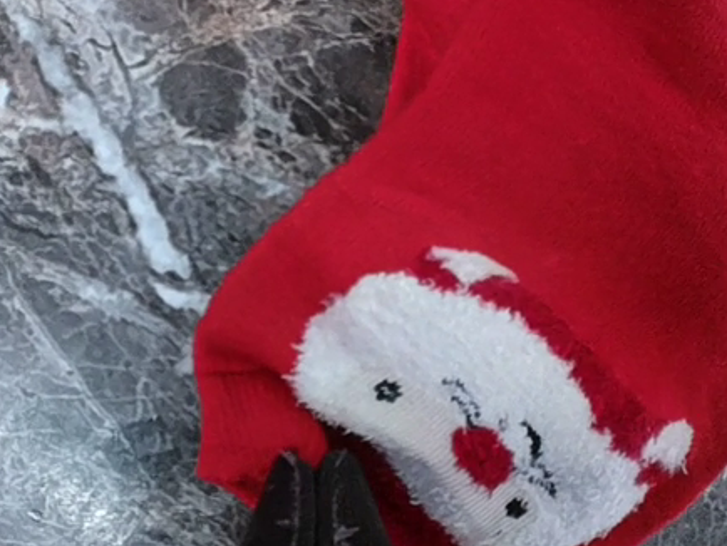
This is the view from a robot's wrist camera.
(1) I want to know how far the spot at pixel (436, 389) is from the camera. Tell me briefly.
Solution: The spot at pixel (436, 389) is at a depth of 3.1 inches.
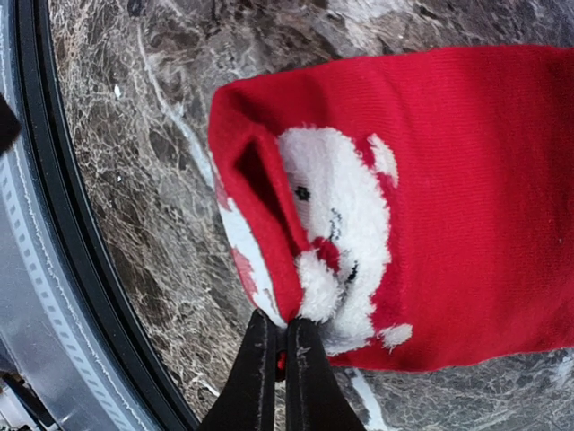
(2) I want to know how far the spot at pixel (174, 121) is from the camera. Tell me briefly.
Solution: The spot at pixel (174, 121) is at a depth of 3.6 inches.
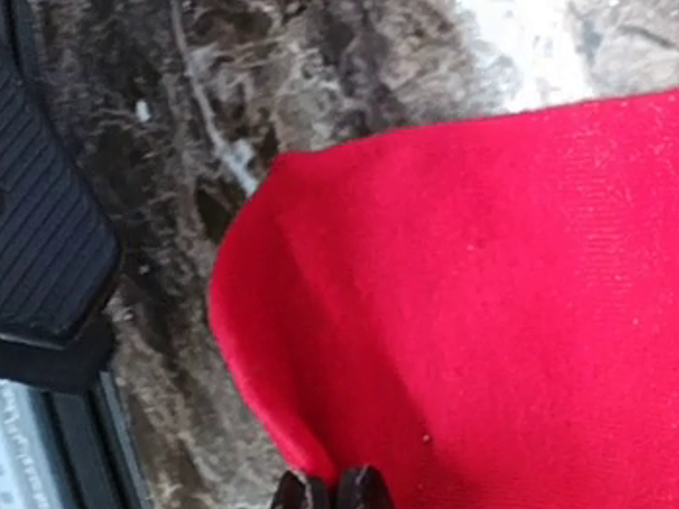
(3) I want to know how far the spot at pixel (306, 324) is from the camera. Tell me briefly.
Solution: The spot at pixel (306, 324) is at a depth of 3.6 inches.
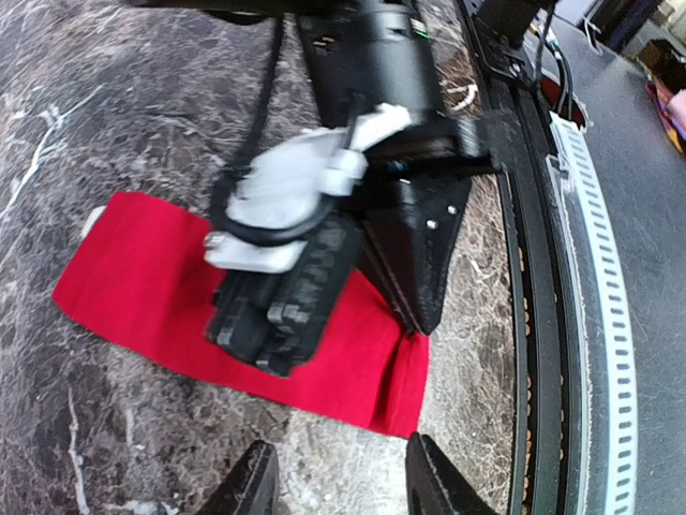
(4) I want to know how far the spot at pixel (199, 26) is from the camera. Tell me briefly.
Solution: The spot at pixel (199, 26) is at a depth of 10.5 inches.
